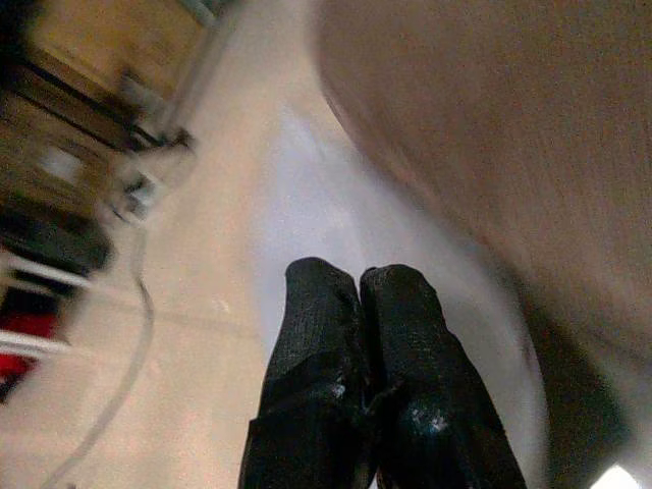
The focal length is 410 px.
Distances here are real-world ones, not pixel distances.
point 386,351–point 341,342 distance: 0.8 centimeters.
z offset point 214,399 from point 341,342: 65.4 centimeters.
nearer to lens (point 314,315 / point 215,400): Point 314,315.
distance from camera to point 109,442: 84.9 centimeters.
3D distance between point 314,315 and point 214,399: 72.8 centimeters.
3D distance between point 109,442 and point 215,400: 32.5 centimeters.
